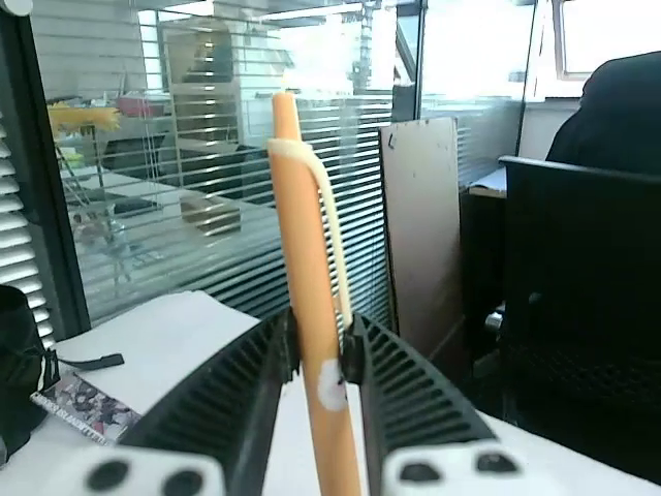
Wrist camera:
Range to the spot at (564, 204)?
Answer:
25.2in
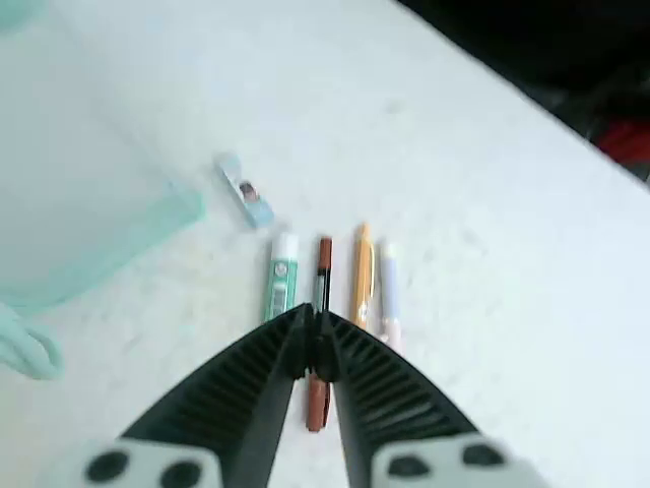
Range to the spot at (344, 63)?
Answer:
15.6in
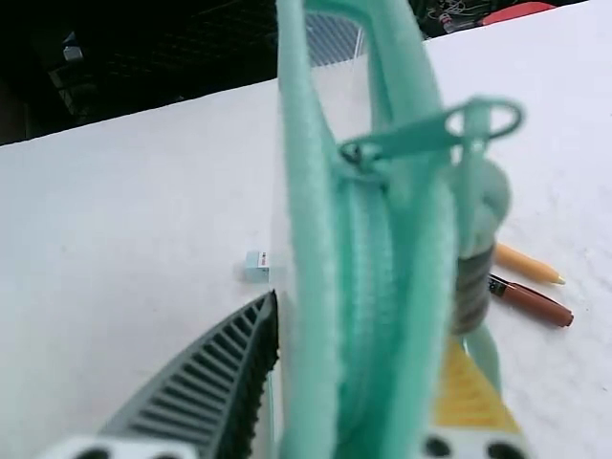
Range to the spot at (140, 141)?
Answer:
16.4in
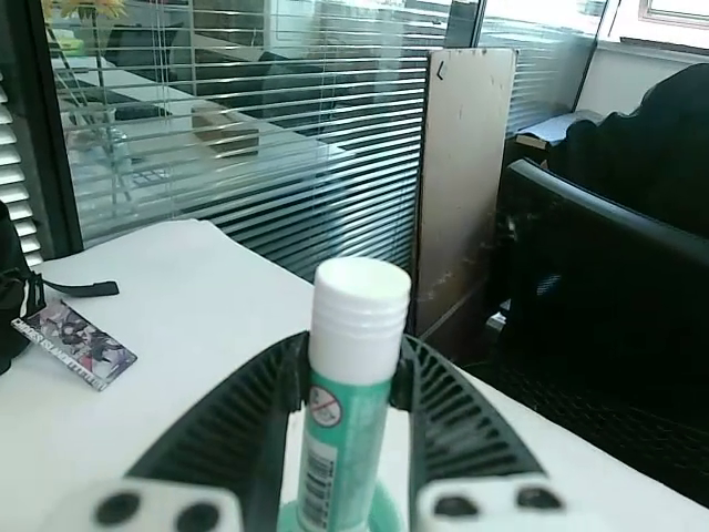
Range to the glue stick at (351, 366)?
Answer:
4.8in
